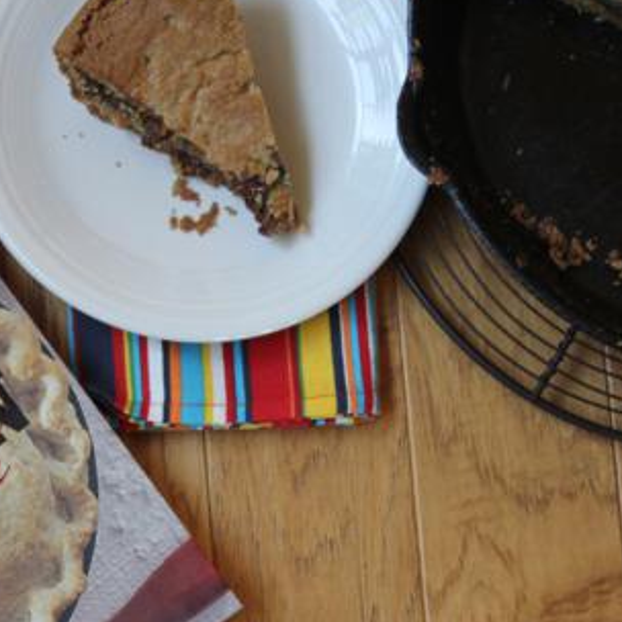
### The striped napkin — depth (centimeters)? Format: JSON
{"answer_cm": 71.8}

